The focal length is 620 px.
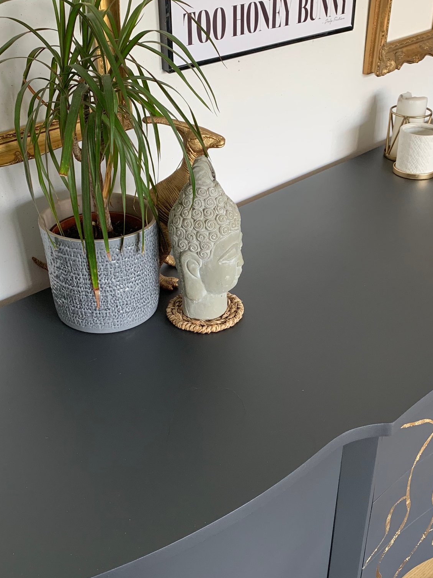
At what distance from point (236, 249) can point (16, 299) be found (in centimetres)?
42

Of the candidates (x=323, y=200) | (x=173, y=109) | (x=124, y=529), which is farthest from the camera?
(x=323, y=200)

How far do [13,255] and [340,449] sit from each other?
0.59 metres

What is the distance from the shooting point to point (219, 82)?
115 centimetres

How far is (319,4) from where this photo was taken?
4.05ft

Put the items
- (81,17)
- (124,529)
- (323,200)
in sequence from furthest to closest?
(323,200), (81,17), (124,529)

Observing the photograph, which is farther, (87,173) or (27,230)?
(27,230)

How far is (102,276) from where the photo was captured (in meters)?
0.83

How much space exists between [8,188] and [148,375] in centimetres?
37

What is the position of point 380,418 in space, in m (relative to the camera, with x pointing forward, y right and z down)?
(0.75, 0.20, 0.16)

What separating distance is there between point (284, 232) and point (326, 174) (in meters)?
0.30

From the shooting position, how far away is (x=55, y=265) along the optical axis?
0.85 metres

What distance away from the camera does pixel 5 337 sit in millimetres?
911

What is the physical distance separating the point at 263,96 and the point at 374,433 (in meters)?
0.75

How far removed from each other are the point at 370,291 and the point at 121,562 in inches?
23.3

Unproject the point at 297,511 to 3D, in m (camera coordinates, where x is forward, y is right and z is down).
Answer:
(0.80, 0.11, 0.29)

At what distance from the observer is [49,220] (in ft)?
2.93

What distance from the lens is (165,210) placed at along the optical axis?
3.11 ft

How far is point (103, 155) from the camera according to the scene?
87 cm

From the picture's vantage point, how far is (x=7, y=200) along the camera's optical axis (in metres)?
0.97

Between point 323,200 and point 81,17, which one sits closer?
point 81,17

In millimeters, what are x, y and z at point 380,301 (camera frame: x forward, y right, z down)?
(974, 260, 20)
